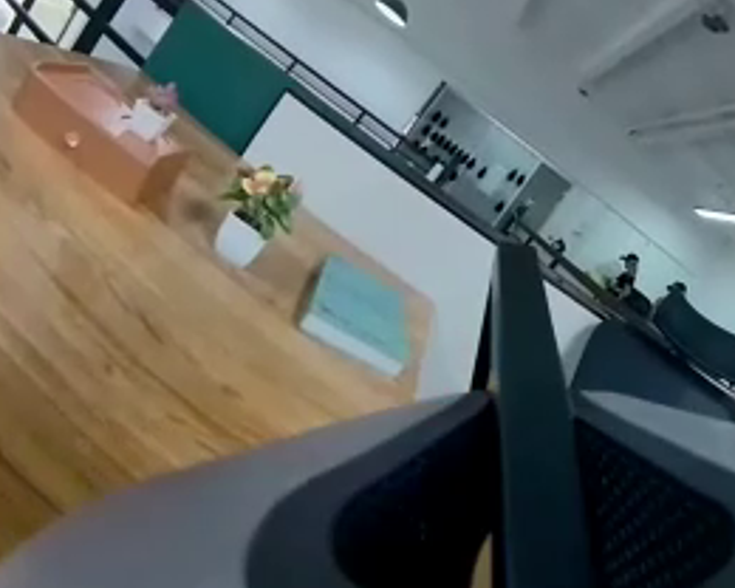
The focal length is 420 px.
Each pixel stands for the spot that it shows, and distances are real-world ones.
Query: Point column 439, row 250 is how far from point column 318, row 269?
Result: approx 33.5 centimetres
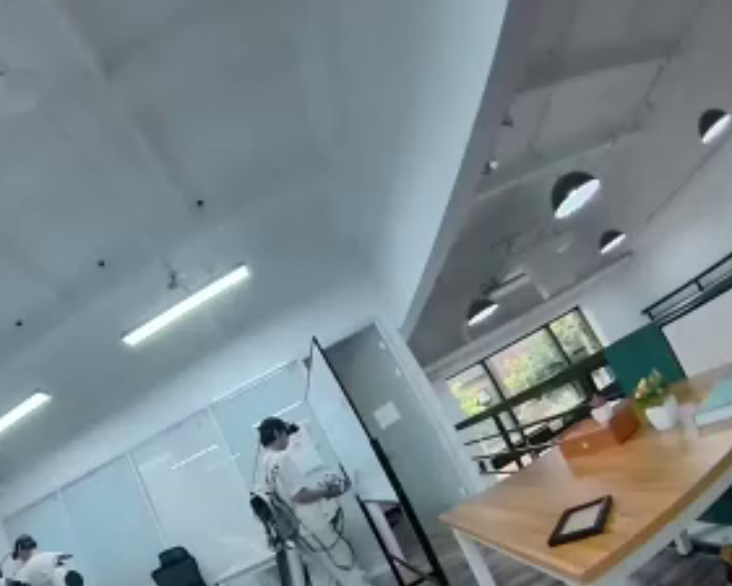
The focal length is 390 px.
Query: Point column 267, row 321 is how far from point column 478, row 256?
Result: approx 337.2 centimetres
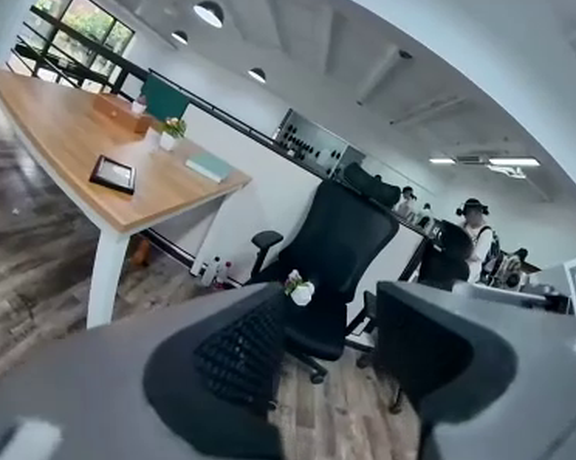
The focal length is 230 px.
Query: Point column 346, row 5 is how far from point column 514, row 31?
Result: approx 149.0 centimetres
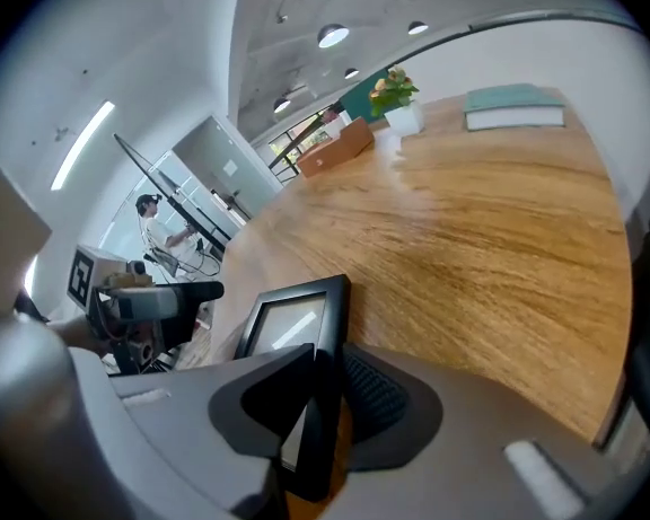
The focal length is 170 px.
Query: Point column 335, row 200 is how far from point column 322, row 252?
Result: approx 12.8 centimetres
